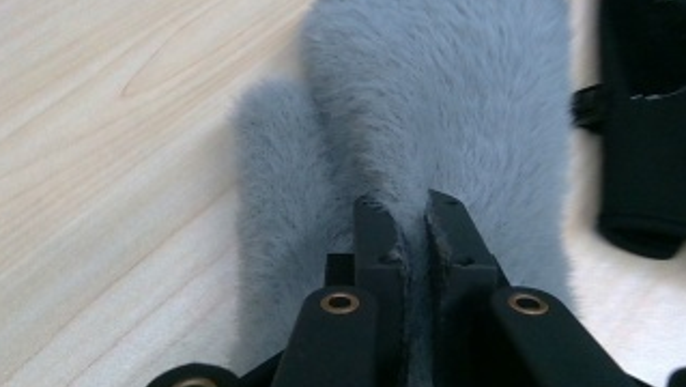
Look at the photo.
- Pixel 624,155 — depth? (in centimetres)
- 13.8 cm
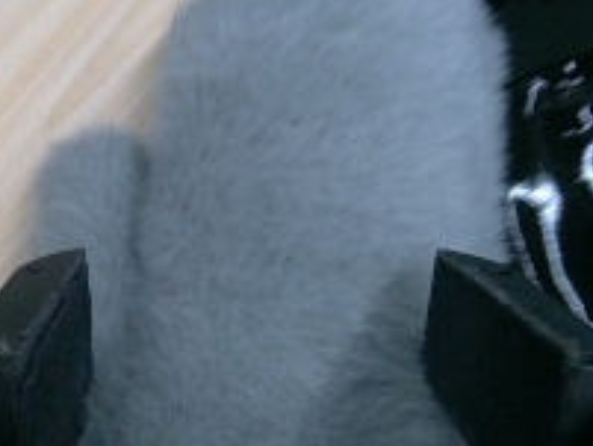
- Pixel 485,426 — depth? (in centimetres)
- 8.9 cm
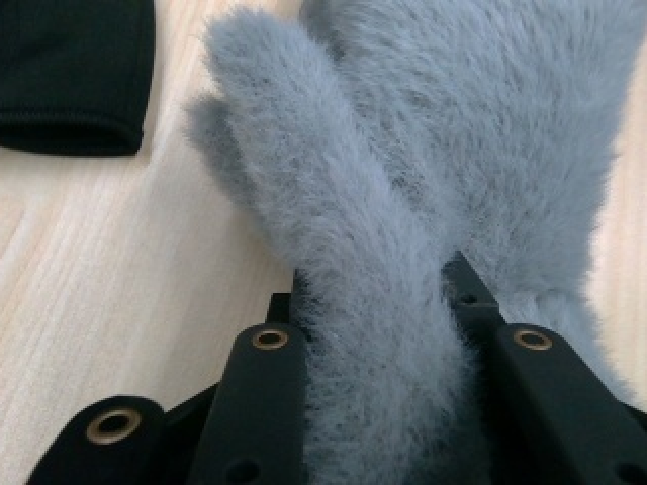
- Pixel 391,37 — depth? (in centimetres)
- 10.9 cm
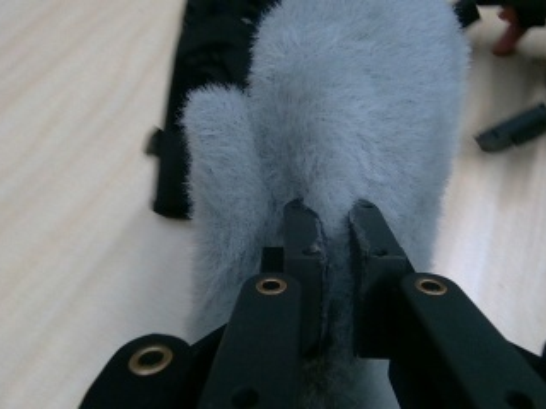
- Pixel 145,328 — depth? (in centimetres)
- 17.9 cm
